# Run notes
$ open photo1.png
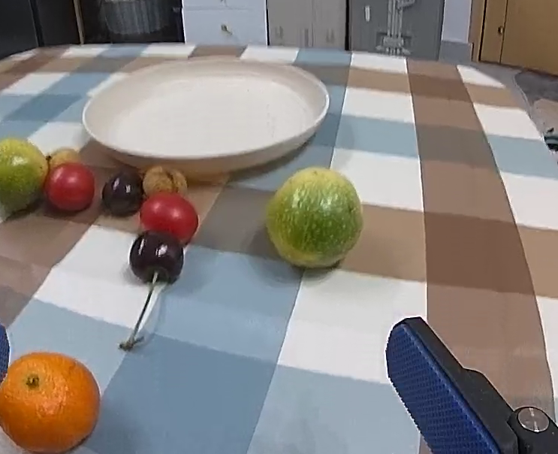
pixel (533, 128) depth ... 38.3 centimetres
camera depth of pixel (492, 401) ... 7.9 centimetres
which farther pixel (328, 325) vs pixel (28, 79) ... Pixel (28, 79)
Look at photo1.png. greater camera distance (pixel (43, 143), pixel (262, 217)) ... Pixel (43, 143)
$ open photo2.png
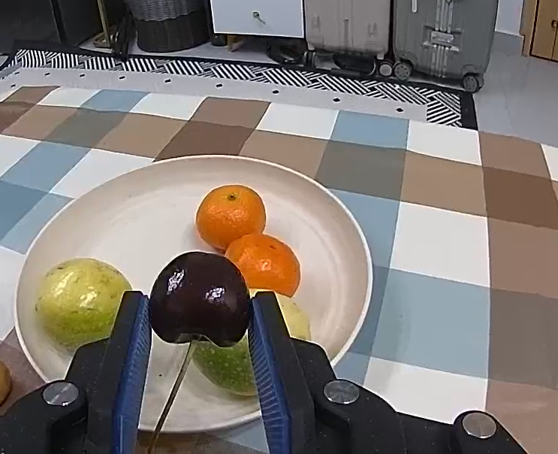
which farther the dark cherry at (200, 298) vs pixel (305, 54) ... Pixel (305, 54)
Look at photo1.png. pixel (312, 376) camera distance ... 18.9 centimetres
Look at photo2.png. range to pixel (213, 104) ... 42.5 centimetres
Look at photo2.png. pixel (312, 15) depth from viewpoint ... 144.3 centimetres
